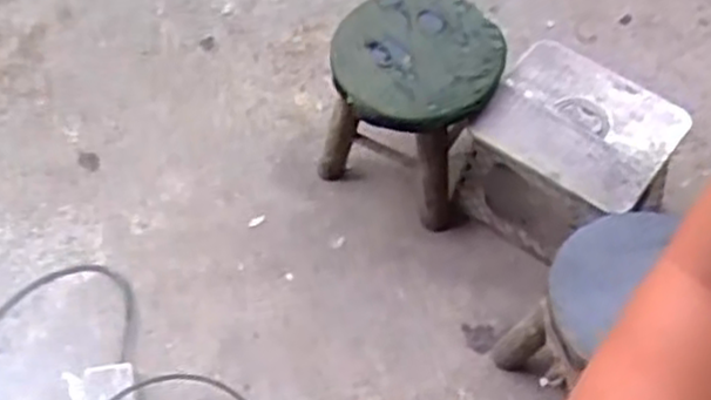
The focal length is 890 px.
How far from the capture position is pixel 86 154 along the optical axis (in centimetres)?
165.9

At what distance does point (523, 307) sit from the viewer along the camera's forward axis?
1.423 meters

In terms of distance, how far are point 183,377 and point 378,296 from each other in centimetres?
32.5

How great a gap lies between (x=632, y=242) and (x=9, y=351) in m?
0.984

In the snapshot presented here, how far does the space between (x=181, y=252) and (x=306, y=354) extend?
0.299 metres

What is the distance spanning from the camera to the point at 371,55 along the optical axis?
54.49 inches

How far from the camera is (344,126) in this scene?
143.7 centimetres

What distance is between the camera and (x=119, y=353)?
4.732ft

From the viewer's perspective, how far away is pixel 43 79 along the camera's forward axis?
178.6cm

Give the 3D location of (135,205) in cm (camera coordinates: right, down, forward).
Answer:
(-39.0, 1.0, 158.8)

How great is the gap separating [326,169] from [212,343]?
35.8cm

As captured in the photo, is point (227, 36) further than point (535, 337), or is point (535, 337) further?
point (227, 36)

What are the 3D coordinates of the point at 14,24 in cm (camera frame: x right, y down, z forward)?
(-70.6, -36.4, 186.6)

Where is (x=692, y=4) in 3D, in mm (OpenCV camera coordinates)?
(699, -406, 1830)

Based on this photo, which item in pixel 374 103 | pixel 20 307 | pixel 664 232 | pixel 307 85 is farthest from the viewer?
pixel 307 85

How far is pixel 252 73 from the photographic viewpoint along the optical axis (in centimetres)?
176.2

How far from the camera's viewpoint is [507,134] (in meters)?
1.338

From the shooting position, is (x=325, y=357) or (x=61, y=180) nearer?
(x=325, y=357)

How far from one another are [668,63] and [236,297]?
3.152 feet

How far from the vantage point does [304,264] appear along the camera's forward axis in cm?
148.3

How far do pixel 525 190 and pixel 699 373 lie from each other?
3.959ft

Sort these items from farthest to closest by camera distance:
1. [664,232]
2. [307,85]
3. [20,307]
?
1. [307,85]
2. [20,307]
3. [664,232]

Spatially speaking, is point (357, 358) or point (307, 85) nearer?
point (357, 358)
